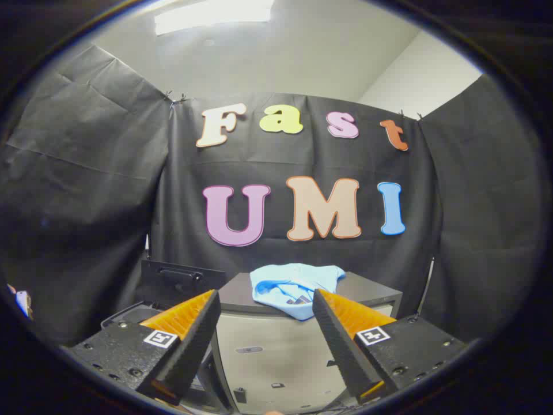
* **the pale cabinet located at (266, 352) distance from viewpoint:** 24.1 centimeters
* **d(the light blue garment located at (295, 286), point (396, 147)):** 98.0 centimeters
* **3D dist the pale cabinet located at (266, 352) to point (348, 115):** 116.1 centimeters
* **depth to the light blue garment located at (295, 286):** 31.3 centimeters
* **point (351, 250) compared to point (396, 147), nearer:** point (351, 250)
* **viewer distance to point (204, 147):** 83.2 centimeters
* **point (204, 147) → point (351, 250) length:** 85.8 centimeters
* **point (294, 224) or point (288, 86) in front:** point (294, 224)
